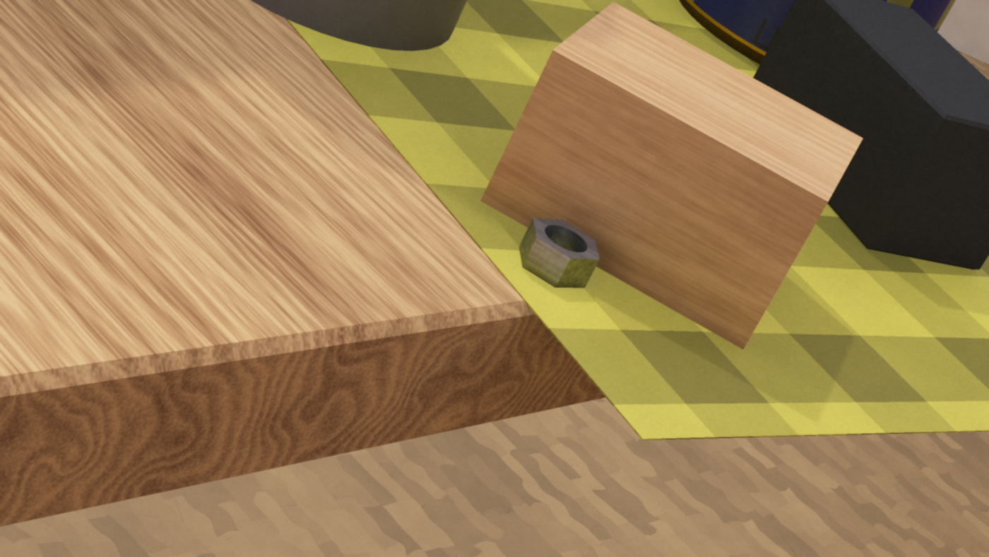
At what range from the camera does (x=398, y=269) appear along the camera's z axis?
343 mm

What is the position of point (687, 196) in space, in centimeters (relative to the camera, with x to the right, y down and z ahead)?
(3.6, -1.5, 36.6)

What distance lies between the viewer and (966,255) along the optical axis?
1.491 ft

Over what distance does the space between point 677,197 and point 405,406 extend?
0.066 metres

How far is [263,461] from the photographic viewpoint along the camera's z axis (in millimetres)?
324

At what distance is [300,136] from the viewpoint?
371 mm

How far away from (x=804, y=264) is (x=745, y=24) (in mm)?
115

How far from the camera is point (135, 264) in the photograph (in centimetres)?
30.9

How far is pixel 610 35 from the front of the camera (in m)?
0.385

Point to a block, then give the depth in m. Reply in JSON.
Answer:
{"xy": [672, 169], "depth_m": 0.365}

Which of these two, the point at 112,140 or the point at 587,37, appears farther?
the point at 587,37

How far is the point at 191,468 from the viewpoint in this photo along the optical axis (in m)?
0.311

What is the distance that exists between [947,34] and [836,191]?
3936 millimetres

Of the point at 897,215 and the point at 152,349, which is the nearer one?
the point at 152,349

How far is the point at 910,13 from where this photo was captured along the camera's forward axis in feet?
1.594

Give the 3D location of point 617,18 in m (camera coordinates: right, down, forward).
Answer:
(0.025, -0.052, 0.395)

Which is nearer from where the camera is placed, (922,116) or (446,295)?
(446,295)

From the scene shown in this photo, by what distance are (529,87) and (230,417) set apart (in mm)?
154
